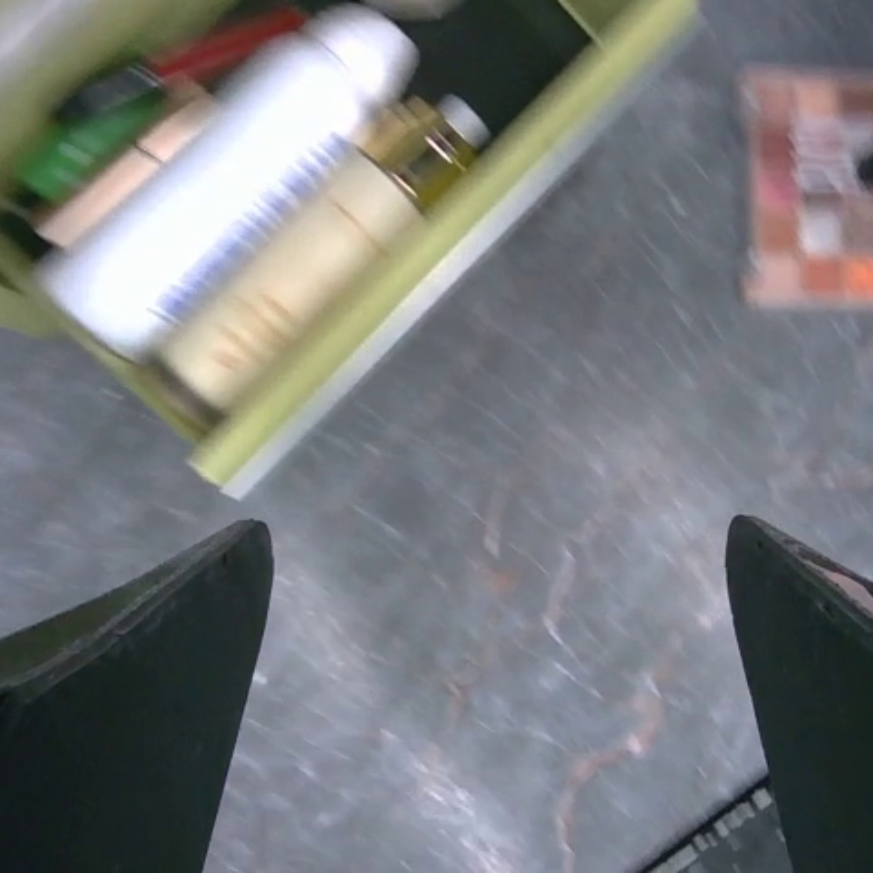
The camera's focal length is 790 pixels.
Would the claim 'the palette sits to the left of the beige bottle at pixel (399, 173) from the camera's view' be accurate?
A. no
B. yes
A

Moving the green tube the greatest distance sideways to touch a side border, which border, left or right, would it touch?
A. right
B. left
A

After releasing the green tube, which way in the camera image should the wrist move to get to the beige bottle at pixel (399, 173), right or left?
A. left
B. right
B

